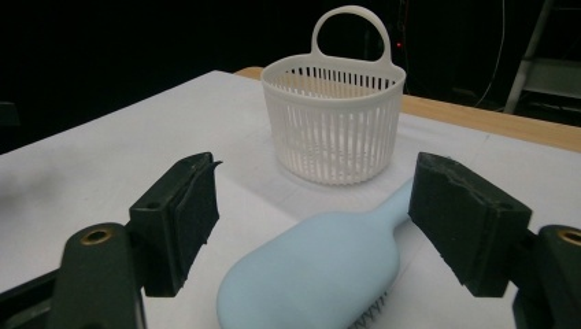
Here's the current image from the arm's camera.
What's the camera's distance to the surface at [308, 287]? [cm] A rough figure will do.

Its depth is about 16 cm.

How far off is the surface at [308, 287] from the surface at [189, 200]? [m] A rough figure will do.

I get 0.10 m.

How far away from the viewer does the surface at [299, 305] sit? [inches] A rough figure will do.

That's 6 in.

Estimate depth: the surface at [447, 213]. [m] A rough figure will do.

It's roughly 0.08 m from the lens.

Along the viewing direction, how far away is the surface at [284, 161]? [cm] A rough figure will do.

31 cm, roughly.

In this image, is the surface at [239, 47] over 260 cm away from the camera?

no

